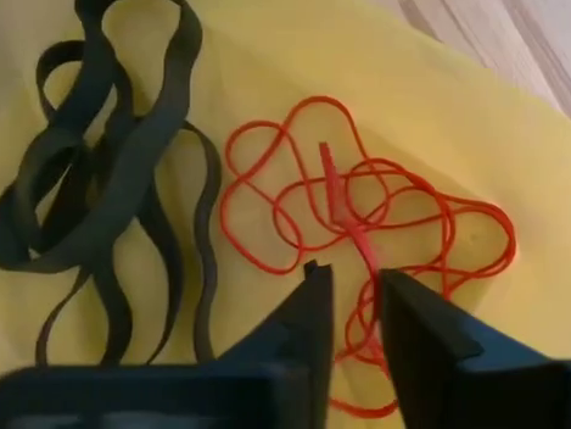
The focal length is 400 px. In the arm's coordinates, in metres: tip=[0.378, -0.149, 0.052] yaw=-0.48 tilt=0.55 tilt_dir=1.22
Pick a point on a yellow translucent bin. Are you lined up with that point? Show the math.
Yellow translucent bin: pixel (300, 44)
Spot straight below the gripper: (358, 280)
Offset right in the picture ≈ -0.026 m
Offset up in the picture ≈ 0.108 m
Picture right, in the arm's axes = (cos(yaw), sin(yaw)) = (cos(-0.48), sin(-0.48)) = (0.887, -0.462)
Picture up, in the arm's axes = (-sin(yaw), cos(yaw)) = (0.462, 0.887)
Move = offset right × picture right + offset up × picture up = -0.026 × (0.887, -0.462) + 0.108 × (0.462, 0.887) = (0.027, 0.108) m
Target = tip + move = (0.378, -0.149) + (0.027, 0.108) = (0.405, -0.041) m
Distance to move = √(0.027² + 0.108²) = 0.111 m
Lined up (within 0.02 m)? 0.111 ≥ 0.02, so no
